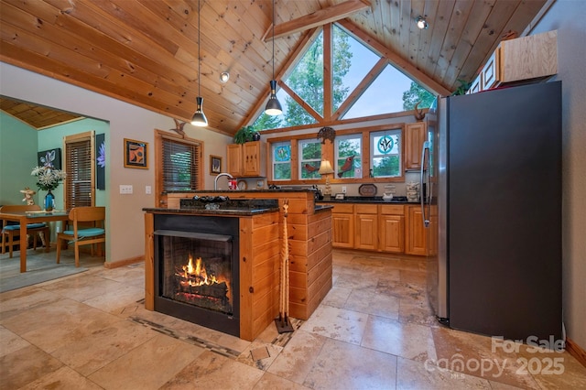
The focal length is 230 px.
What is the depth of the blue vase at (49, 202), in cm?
397.9
